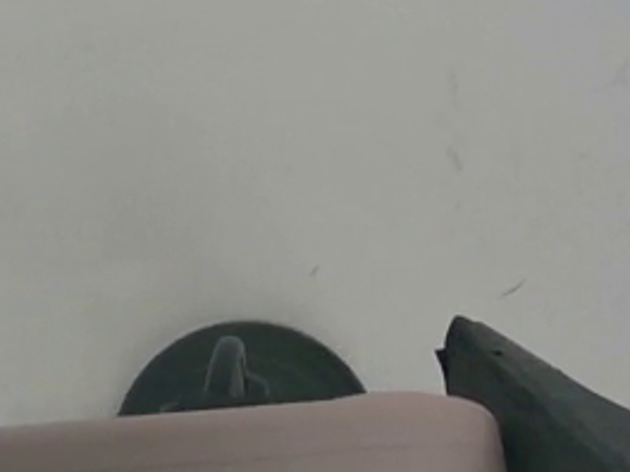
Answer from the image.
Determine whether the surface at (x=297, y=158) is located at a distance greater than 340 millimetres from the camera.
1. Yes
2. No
1.

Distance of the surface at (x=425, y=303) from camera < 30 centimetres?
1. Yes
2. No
2.

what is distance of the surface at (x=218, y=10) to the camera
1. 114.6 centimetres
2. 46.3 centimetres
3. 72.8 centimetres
2.

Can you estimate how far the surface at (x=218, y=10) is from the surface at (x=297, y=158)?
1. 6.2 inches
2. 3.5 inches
2.

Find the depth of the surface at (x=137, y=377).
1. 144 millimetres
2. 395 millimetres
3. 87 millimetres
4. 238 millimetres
2.

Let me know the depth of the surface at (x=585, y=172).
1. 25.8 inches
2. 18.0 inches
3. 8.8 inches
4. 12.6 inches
2.

